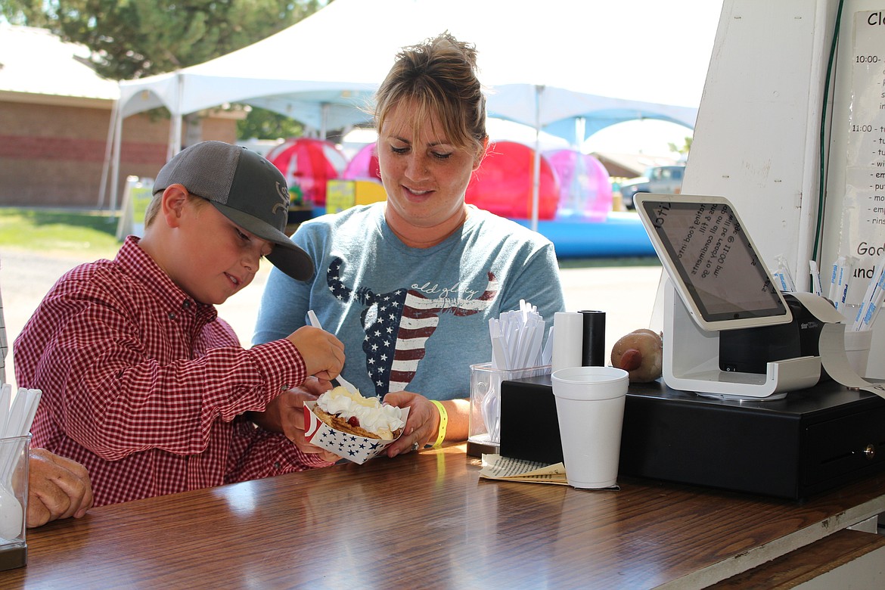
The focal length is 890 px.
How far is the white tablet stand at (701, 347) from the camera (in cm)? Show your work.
Edge pixels: (662, 295), (820, 378)
Physical size ≈ 30.0 cm
Apparent size = sqrt((820 - 662)^2 + (378 - 295)^2) = 178 px
Distance from the camera = focal length * physical size / apparent size = 890 * 30.0 / 178 = 150.0 cm
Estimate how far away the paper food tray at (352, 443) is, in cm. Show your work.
Edge pixels: (304, 408), (386, 448)
Physical size ≈ 15.6 cm
Apparent size = sqrt((386 - 304)^2 + (448 - 408)^2) = 91 px
Distance from the camera = focal length * physical size / apparent size = 890 * 15.6 / 91 = 152.6 cm
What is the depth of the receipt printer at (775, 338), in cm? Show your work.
Edge pixels: (719, 358), (824, 323)
Physical size ≈ 19.2 cm
Apparent size = sqrt((824 - 719)^2 + (358 - 323)^2) = 111 px
Distance from the camera = focal length * physical size / apparent size = 890 * 19.2 / 111 = 153.9 cm
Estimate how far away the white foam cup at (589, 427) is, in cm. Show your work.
Edge pixels: (589, 366), (589, 489)
Physical size ≈ 19.2 cm
Apparent size = 489 - 366 = 123 px
Distance from the camera = focal length * physical size / apparent size = 890 * 19.2 / 123 = 138.9 cm
